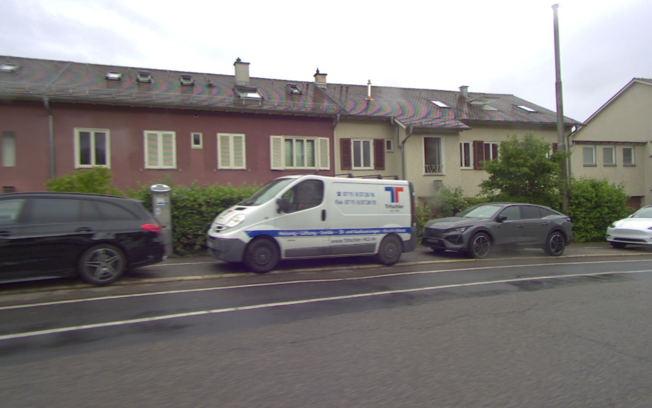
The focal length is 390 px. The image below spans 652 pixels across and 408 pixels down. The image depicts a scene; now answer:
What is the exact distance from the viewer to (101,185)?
10.9 metres

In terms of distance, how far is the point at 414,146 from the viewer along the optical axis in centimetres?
1845

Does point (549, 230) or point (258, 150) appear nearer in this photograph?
point (549, 230)

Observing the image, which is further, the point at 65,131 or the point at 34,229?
the point at 65,131

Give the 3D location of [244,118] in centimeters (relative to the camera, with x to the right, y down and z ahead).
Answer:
(-357, -357, 1685)

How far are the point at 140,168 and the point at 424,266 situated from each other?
11776 mm

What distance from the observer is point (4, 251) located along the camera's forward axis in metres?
5.43

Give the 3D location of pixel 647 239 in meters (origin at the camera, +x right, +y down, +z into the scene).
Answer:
(10.80, 1.16, 13.52)

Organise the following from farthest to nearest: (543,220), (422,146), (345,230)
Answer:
(422,146) → (543,220) → (345,230)

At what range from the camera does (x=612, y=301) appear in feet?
20.1

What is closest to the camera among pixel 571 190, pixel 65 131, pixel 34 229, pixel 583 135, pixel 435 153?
pixel 34 229

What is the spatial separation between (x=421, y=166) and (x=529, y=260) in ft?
28.9

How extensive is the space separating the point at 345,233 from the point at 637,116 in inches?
1019

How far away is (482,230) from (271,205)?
596cm

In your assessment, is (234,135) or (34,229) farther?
(234,135)

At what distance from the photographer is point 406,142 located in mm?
18305

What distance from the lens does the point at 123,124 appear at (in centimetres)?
1497

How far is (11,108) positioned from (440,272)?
50.7 ft

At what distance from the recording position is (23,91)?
44.1 feet

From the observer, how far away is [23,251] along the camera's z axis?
5.51 m

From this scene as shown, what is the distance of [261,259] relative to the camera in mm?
7638

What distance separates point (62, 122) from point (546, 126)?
23.8 m

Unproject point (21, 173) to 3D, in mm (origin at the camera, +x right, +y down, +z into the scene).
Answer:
(-11060, -1068, 13713)
